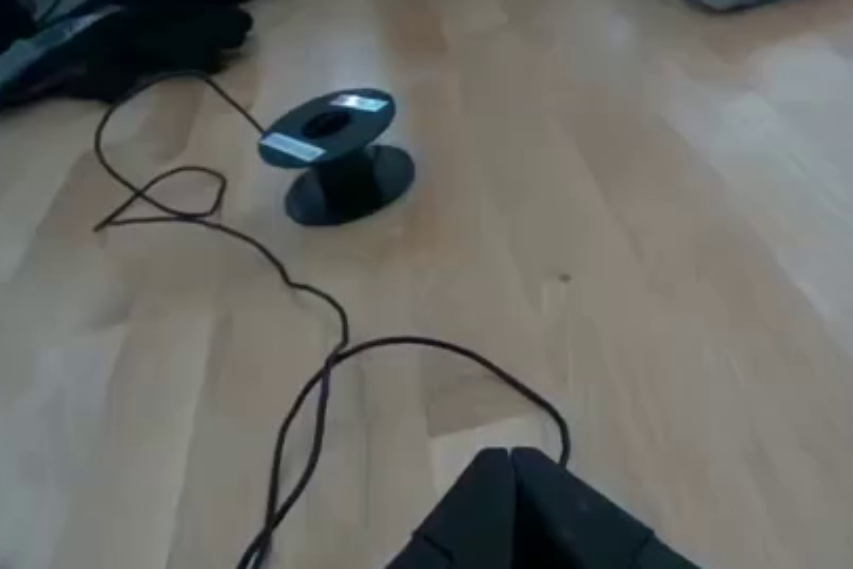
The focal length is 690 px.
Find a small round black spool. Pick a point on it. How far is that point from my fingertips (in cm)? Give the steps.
Where the fingertips would meet: pixel (513, 476), depth ≈ 10.9 cm
Small round black spool: pixel (359, 175), depth ≈ 32.8 cm
Ahead = object depth - fingertip depth = 32.8 - 10.9 = 21.9 cm
Right of the fingertips ≈ -5.3 cm
Down from the fingertips ≈ -10.6 cm
Straight-line distance = √(ahead² + right² + down²) = √(21.9² + (-5.3)² + (-10.6)²) = 24.9 cm
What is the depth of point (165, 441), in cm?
25.1
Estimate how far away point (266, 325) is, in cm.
28.3
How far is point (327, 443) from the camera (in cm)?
23.2
